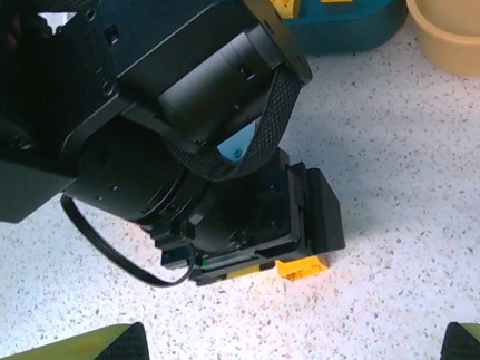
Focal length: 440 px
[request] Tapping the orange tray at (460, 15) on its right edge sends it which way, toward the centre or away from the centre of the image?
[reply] toward the centre
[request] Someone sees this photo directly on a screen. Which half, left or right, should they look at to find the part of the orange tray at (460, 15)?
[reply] right
